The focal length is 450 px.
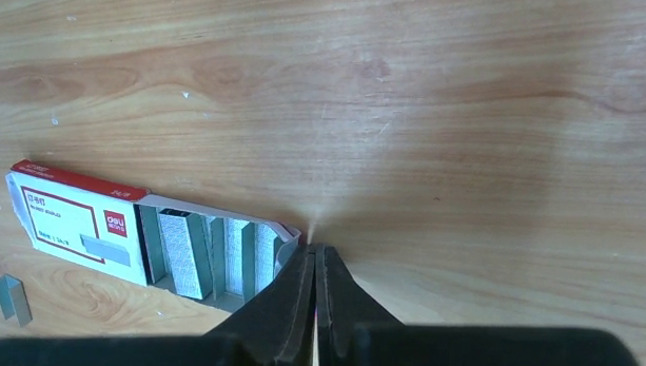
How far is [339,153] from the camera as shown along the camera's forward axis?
134 millimetres

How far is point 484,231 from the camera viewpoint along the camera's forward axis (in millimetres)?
126

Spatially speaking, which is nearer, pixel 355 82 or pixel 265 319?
pixel 265 319

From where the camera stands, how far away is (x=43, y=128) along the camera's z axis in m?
0.182

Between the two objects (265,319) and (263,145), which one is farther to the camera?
(263,145)

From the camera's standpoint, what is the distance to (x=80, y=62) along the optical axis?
161 millimetres

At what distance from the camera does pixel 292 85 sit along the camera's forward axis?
13.2 cm

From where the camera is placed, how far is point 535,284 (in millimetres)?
126

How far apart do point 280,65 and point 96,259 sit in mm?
119

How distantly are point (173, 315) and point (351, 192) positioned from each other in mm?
111

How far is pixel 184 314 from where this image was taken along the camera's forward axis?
7.65 inches

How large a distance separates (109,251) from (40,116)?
6.1 centimetres

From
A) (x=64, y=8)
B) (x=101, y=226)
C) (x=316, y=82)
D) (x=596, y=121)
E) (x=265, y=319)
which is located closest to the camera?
(x=265, y=319)

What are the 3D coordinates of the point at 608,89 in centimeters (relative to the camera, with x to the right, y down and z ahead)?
(6.4, -2.1, 10.2)

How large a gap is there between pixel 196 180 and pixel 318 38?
6.9 centimetres

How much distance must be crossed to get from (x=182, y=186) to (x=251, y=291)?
46mm

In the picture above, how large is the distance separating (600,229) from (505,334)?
98 mm

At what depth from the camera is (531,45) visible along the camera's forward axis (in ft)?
0.343

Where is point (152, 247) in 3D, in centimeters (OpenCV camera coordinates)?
(-6.5, 2.5, 17.1)

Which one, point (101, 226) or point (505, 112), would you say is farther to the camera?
point (101, 226)

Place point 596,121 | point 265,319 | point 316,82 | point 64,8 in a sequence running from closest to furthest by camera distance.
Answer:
point 265,319, point 596,121, point 316,82, point 64,8

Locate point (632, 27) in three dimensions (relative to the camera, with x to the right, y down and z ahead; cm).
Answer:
(6.5, -3.2, 9.6)

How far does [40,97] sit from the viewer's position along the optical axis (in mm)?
176
